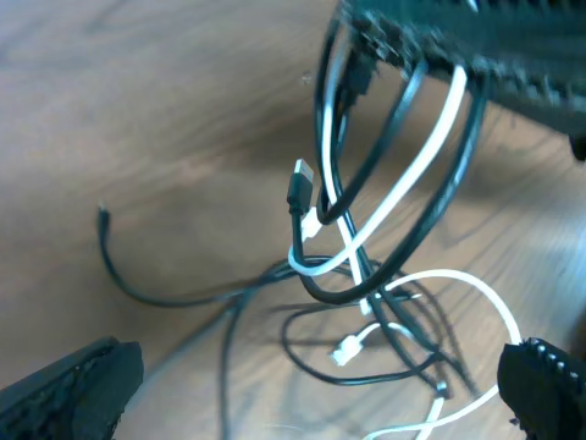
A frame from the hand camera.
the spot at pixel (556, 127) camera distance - 4 inches.
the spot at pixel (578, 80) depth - 4 inches.
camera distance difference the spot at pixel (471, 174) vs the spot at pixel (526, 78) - 14 inches.
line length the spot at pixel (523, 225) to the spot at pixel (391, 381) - 10 inches.
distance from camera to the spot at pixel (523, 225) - 17 inches.
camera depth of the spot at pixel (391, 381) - 13 inches.
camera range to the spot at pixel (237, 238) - 15 inches.
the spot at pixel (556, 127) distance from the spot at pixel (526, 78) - 1 inch.
